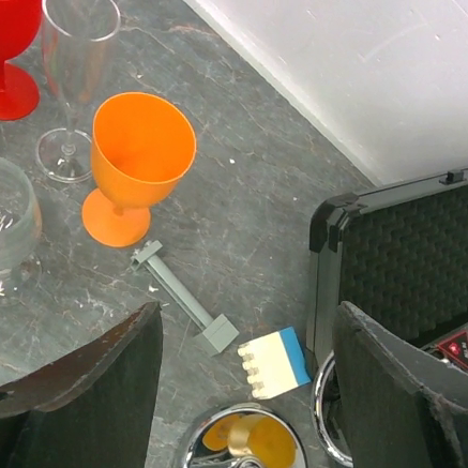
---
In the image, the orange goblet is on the left.
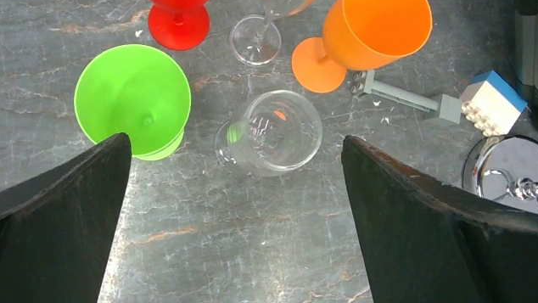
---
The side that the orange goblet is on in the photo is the right.
